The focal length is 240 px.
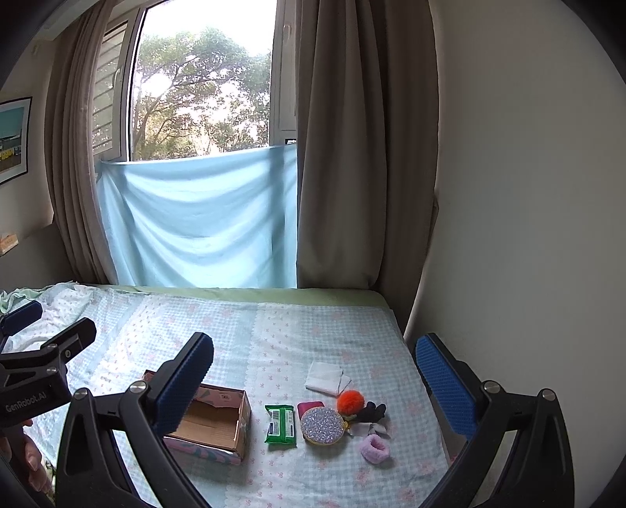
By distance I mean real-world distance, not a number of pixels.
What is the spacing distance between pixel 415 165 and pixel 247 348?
91.9cm

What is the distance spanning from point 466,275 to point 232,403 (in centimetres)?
80.5

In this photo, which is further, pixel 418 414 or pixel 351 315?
pixel 351 315

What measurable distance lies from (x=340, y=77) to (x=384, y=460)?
3.929 ft

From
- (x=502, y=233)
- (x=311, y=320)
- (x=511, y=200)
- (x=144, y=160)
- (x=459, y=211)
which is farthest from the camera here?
(x=144, y=160)

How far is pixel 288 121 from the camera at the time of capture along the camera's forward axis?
0.96 m

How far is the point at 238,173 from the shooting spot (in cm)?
105.2

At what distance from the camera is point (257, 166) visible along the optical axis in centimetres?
104.3

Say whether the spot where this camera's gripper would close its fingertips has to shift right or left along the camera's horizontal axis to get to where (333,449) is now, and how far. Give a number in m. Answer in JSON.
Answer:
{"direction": "right", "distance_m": 0.048}

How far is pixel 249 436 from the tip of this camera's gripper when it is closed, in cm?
56.2

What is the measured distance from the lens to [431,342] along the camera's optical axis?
10.2cm

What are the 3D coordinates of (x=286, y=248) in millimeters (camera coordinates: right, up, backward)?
(-143, 98, -1243)

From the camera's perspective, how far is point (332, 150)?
0.82 m

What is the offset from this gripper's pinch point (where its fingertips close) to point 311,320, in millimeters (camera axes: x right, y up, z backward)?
(-9, -164, -767)

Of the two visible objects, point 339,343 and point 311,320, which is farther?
point 311,320

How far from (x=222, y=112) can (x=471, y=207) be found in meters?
1.15

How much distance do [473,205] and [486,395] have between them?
75.3 cm

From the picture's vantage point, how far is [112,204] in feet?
3.38

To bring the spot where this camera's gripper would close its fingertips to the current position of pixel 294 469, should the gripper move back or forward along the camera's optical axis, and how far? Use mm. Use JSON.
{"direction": "forward", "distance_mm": 285}

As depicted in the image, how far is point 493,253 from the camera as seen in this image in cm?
54.2

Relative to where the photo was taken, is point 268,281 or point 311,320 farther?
point 268,281

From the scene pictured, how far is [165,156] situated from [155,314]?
809 millimetres

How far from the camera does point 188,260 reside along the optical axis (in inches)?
48.46

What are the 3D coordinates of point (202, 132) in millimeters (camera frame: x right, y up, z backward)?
(-555, 674, -973)

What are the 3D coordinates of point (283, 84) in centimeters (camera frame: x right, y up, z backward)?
(-13.9, 84.8, -87.5)

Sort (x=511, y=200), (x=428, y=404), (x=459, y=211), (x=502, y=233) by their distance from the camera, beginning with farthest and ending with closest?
1. (x=459, y=211)
2. (x=428, y=404)
3. (x=502, y=233)
4. (x=511, y=200)

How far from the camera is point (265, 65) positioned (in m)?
0.84
